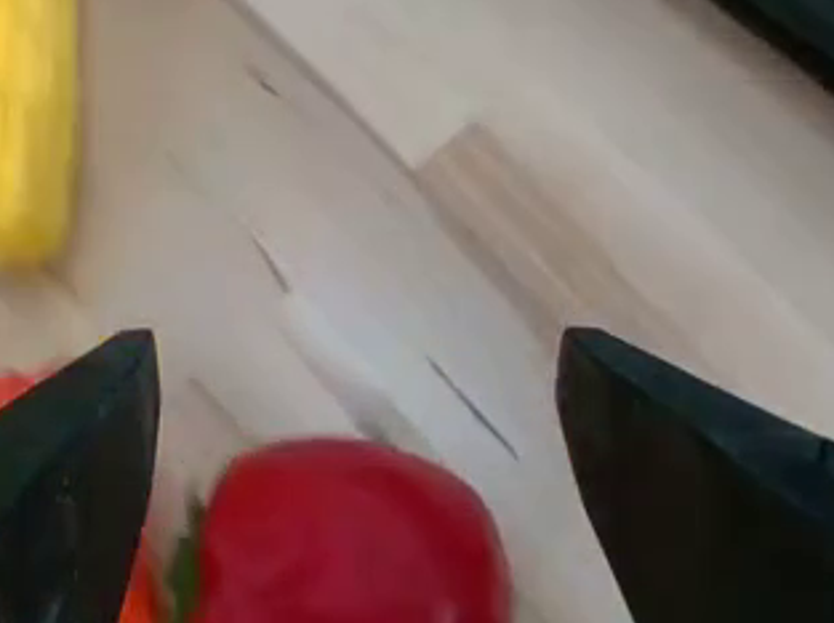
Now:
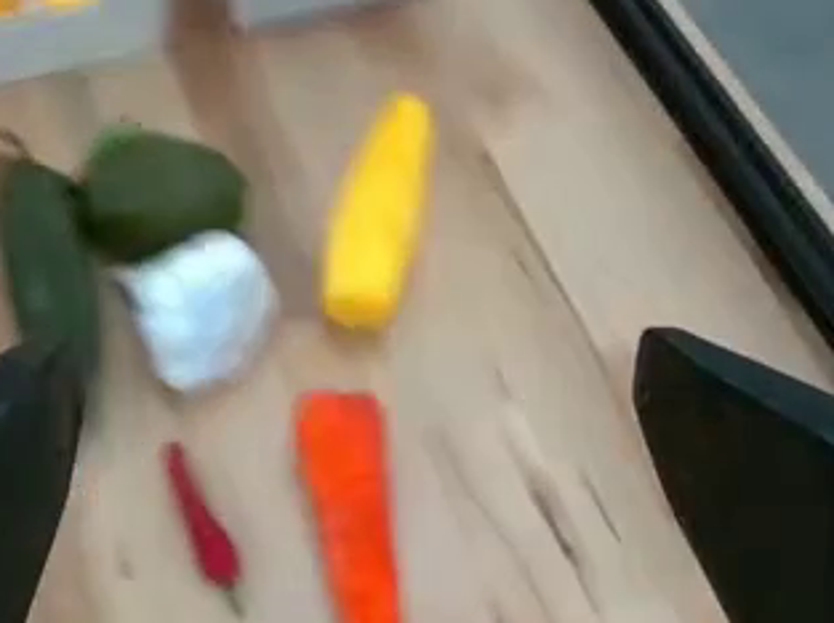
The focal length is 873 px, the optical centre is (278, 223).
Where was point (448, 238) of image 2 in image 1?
[144, 76]
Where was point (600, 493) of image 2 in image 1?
[463, 385]
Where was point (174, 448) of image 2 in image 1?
out of view
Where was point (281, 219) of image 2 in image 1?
out of view
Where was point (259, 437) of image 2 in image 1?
out of view
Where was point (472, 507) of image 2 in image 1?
hidden
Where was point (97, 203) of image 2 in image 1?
out of view
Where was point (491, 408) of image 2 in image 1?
[263, 313]
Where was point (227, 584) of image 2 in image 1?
out of view
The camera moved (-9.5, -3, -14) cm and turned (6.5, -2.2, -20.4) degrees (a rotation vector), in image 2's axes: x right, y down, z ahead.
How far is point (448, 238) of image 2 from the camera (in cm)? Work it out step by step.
Match in image 1: (144, 76)
Lens distortion: small
With the camera's turn undone = (144, 76) rotated by (-6.5, 2.2, 20.4) degrees = (220, 144)
Parallax in x = 220 - 448 = -228 px
Pixels from centre = 220 - 278 = -58 px
Depth = (focal length · move right - pixels from centre · move ahead) / parallax = (873 · (-9.5) - (-58) · (-14)) / (-228) = (-8293.5 - 812) / (-228) = -9105.5 / (-228) = 39.9 cm
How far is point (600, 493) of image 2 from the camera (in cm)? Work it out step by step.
Match in image 1: (463, 385)
Lens distortion: small
With the camera's turn undone = (463, 385) rotated by (-6.5, 2.2, 20.4) degrees = (415, 553)
Parallax in x = 415 - 600 = -185 px
Pixels from centre = 415 - 278 = 137 px
Depth = (focal length · move right - pixels from centre · move ahead) / parallax = (873 · (-9.5) - 137 · (-14)) / (-185) = (-8293.5 - (-1918)) / (-185) = -6375.5 / (-185) = 34.5 cm
